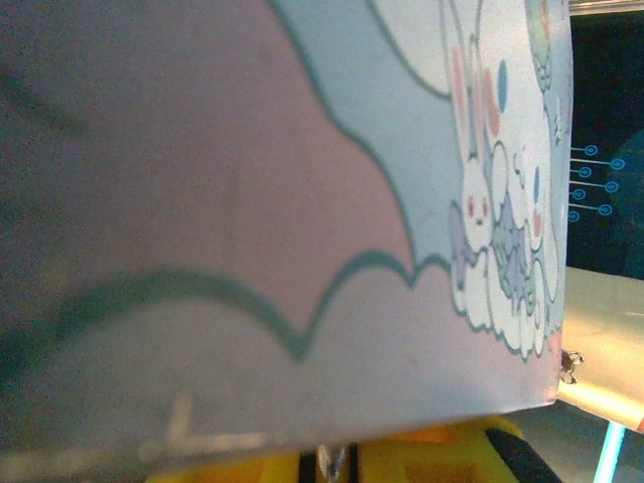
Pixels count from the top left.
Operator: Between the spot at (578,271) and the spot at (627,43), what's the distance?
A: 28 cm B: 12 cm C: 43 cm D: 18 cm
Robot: C: 43 cm
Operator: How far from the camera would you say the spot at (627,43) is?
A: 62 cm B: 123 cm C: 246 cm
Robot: A: 62 cm
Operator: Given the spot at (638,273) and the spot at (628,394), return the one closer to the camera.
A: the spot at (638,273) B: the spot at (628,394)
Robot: B: the spot at (628,394)
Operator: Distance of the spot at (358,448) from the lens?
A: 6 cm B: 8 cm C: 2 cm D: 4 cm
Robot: A: 6 cm
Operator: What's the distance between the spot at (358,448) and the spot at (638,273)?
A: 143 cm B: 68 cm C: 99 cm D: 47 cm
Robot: B: 68 cm
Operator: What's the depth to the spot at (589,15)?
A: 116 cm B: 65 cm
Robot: B: 65 cm
